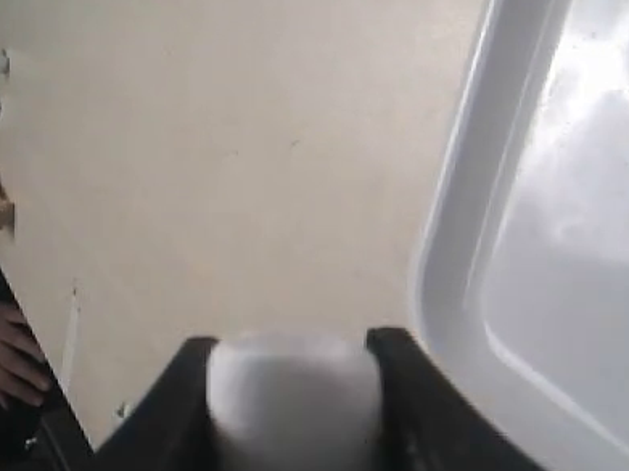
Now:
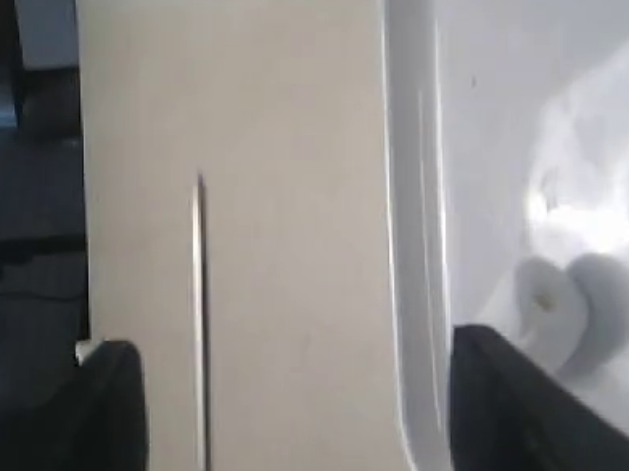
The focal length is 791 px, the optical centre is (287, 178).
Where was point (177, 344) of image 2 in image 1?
[106, 85]
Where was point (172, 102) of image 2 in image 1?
out of view
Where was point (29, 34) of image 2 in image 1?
out of view
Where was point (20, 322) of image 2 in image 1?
out of view
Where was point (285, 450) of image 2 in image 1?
[229, 234]
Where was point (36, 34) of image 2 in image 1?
out of view
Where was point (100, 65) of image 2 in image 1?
out of view
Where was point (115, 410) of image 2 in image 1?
on the gripper
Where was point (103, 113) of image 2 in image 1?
out of view
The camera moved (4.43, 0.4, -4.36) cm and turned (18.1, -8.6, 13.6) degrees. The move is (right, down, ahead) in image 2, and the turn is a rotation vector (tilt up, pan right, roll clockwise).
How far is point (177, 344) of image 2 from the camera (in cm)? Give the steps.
In image 1: (106, 85)
Lens distortion: small
With the camera's turn undone = (106, 85) rotated by (-18.1, 8.6, -13.6) degrees = (238, 366)
Disparity in x = 238 - 177 = 61 px
Pixels from centre = 238 - 287 = -49 px
Depth = (focal length × move right - pixels from centre × move ahead) / disparity = (791 × 4.43 - (-49) × (-4.36)) / 61 = (3504.13 - 213.64) / 61 = 3290.49 / 61 = 53.9 cm
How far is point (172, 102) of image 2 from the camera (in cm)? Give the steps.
In image 1: out of view, so can't triangulate
Estimated depth ≈ 52.7 cm
